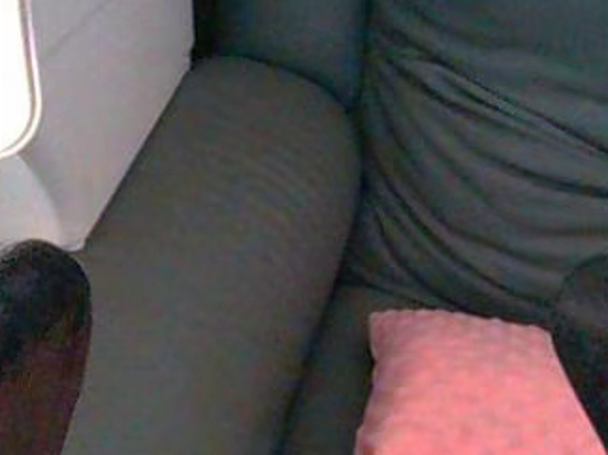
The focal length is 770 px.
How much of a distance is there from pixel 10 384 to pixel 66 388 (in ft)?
0.069

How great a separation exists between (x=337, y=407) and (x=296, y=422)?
0.033 m

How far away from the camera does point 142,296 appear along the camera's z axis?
0.437 meters

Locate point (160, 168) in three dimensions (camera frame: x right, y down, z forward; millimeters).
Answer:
(-98, -40, 529)

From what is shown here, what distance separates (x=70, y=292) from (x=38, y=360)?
0.047ft

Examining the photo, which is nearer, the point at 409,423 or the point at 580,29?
the point at 409,423

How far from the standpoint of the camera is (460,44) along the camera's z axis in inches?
23.78

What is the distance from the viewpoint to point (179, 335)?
43.0cm

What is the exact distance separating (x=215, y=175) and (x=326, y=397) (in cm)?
17.6

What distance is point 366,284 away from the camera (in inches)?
26.43

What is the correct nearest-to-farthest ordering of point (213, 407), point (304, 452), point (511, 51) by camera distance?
point (213, 407) < point (304, 452) < point (511, 51)

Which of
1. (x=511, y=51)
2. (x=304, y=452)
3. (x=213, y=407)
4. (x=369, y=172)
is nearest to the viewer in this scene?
(x=213, y=407)

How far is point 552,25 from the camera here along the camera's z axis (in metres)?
0.573

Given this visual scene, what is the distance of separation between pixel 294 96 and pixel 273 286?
0.703 feet

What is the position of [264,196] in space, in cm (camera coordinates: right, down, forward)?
(-2.7, -2.2, 54.8)

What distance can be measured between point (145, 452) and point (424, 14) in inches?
16.02

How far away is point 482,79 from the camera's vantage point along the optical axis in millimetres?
604

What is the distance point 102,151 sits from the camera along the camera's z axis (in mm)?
457

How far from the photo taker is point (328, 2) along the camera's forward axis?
2.175 ft

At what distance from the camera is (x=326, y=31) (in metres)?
0.671

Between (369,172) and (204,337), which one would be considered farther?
(369,172)

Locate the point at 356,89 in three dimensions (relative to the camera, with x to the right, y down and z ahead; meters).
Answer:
(0.048, -0.122, 0.683)

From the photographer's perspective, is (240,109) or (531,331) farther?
(240,109)
